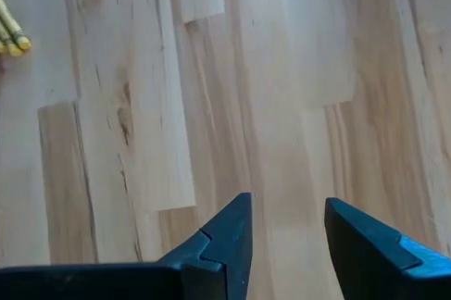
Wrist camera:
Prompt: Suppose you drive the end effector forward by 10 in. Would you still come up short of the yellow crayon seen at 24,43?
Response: no

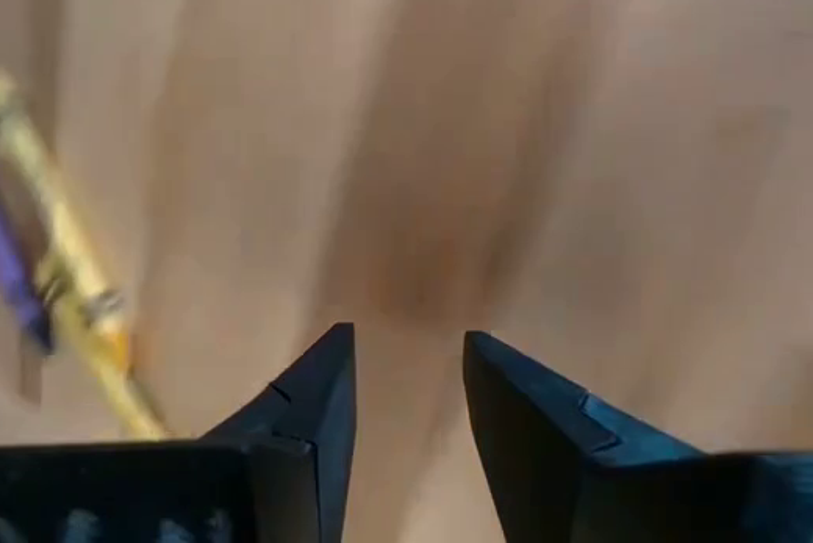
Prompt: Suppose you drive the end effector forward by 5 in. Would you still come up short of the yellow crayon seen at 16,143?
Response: no

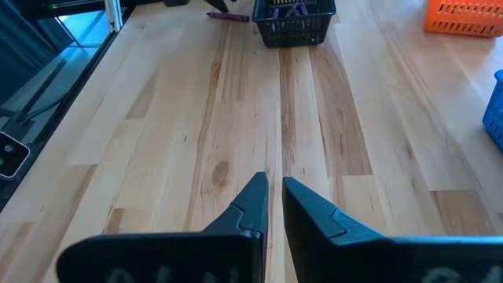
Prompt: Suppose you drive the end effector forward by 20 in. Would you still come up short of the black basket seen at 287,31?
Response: no

